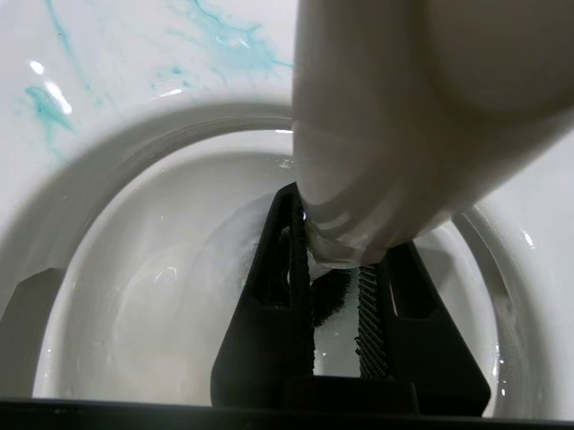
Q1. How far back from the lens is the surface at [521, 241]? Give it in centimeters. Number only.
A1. 15.8

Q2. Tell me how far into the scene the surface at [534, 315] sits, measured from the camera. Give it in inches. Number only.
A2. 6.5

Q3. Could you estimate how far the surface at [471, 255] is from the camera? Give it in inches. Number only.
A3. 8.7

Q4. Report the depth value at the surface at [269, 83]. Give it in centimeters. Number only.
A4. 16.5

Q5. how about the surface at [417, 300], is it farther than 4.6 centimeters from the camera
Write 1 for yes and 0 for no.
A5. 1

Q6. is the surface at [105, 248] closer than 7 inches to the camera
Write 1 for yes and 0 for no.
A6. 0

